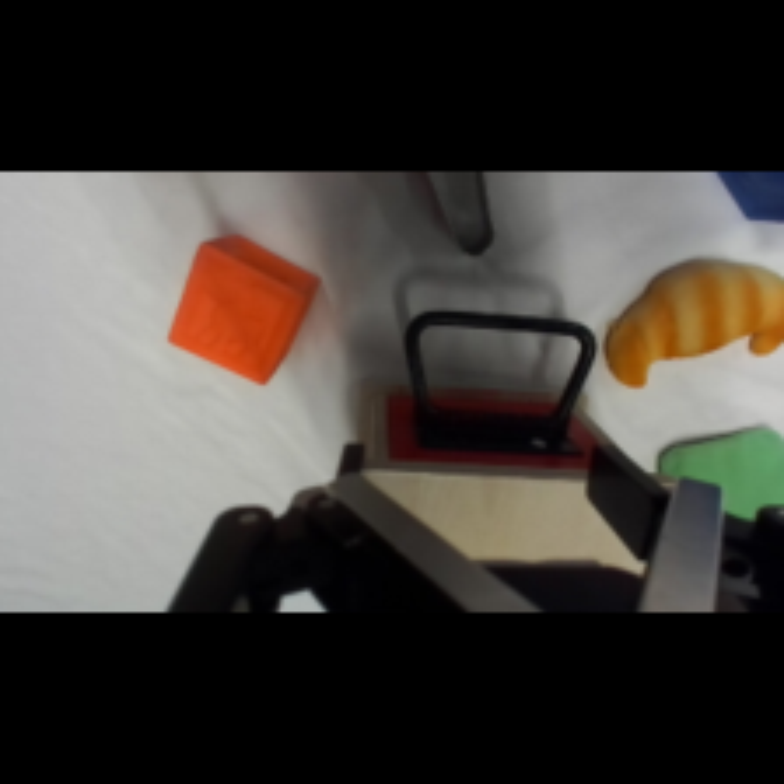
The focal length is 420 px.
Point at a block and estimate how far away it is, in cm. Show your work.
Position in the image: (243, 309)
Endpoints: (186, 281), (294, 331)
Apparent size = √((294 - 186)² + (331 - 281)²) = 119 px
Real size ≈ 5.7 cm
Depth = focal length × real size / apparent size = 420 × 5.7 / 119 = 20.1 cm
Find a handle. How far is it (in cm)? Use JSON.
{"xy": [498, 372], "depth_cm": 28.6}
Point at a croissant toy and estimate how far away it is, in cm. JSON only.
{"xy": [701, 320], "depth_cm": 24.9}
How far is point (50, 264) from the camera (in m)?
0.256
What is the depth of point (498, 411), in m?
0.249
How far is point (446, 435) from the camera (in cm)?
23.3
